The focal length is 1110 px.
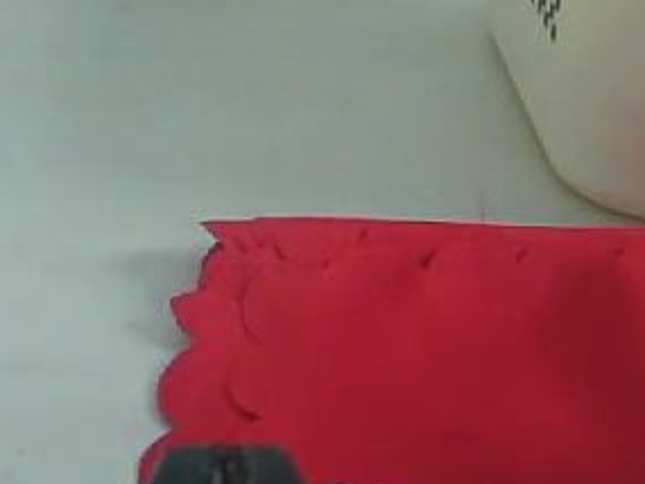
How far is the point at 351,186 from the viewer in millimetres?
492

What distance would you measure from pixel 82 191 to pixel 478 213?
0.170m

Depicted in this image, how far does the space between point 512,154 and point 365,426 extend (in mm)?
199

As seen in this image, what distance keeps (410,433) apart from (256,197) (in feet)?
0.496

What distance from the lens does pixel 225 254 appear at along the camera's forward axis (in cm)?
43.4

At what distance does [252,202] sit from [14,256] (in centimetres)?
10.3

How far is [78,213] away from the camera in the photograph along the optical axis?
0.464 metres

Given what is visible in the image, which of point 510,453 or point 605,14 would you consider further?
point 605,14

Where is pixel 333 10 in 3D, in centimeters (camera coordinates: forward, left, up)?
(64.2, -0.6, 13.3)

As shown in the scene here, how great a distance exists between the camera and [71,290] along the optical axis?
0.421 metres

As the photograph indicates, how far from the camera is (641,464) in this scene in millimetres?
359

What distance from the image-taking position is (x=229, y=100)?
552 millimetres

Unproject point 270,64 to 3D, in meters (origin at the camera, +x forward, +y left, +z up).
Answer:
(0.585, 0.027, 0.094)

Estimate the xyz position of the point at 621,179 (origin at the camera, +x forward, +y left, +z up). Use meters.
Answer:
(0.470, -0.121, 0.026)

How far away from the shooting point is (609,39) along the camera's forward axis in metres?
0.444

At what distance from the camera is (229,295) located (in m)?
0.413

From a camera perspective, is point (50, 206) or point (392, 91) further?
point (392, 91)

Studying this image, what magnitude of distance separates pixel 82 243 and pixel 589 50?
218 mm

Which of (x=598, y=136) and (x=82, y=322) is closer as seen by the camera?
(x=82, y=322)

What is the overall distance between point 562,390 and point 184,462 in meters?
0.293

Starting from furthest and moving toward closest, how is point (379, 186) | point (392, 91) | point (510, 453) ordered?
point (392, 91)
point (379, 186)
point (510, 453)

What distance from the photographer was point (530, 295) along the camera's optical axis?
0.426 m

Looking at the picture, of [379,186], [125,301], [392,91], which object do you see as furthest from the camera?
[392,91]
